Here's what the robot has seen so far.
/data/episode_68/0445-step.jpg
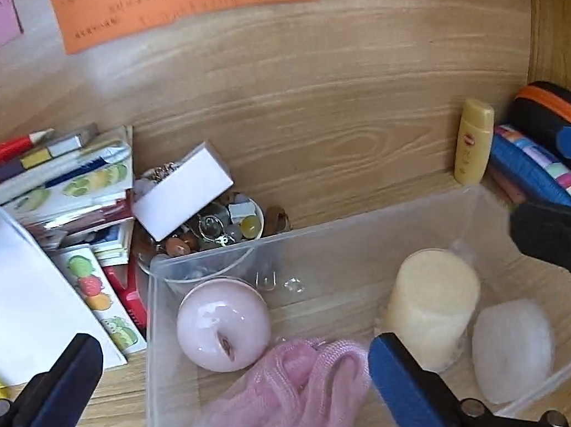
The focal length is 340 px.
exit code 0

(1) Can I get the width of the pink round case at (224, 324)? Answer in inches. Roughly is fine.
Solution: 2 in
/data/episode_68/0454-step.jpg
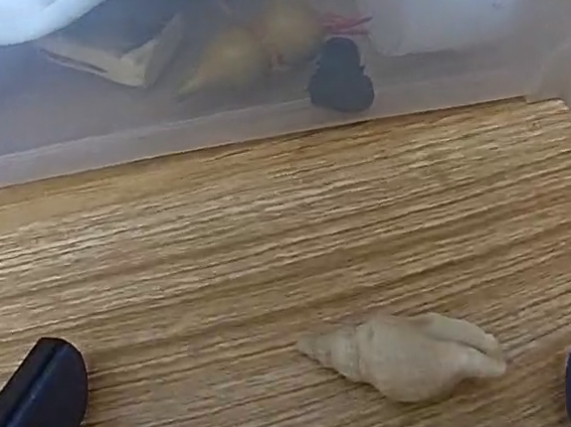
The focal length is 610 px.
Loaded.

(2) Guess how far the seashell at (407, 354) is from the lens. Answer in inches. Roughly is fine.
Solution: 4 in
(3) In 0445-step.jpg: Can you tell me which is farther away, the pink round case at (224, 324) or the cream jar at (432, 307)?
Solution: the pink round case
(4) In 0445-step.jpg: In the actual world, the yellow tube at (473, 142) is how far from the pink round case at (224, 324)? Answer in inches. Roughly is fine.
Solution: 13 in
